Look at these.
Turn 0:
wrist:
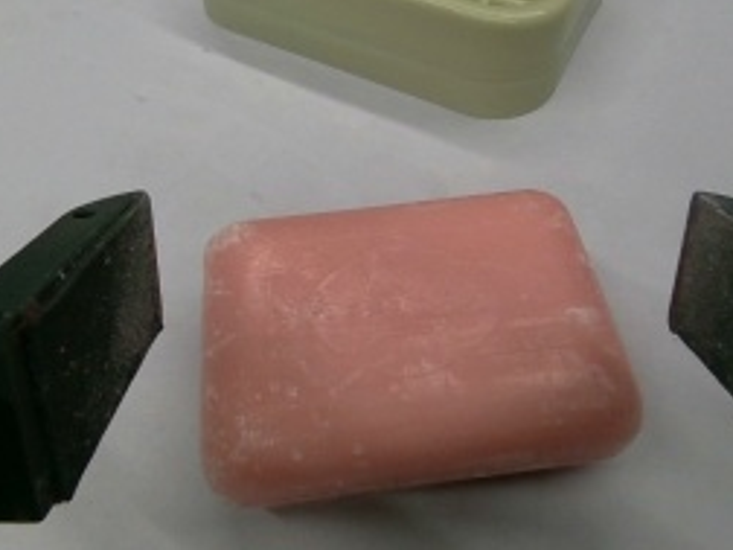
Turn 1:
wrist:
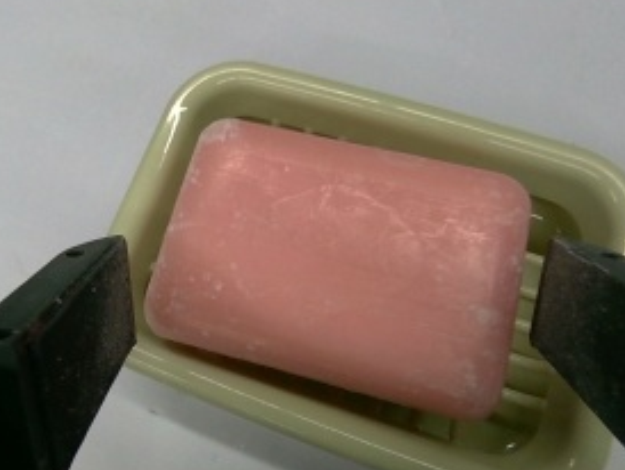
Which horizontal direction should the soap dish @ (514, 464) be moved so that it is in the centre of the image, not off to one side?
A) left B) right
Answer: A) left
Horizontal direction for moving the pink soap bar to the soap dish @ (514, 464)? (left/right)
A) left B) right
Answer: B) right
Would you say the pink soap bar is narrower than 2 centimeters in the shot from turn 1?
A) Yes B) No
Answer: B) No
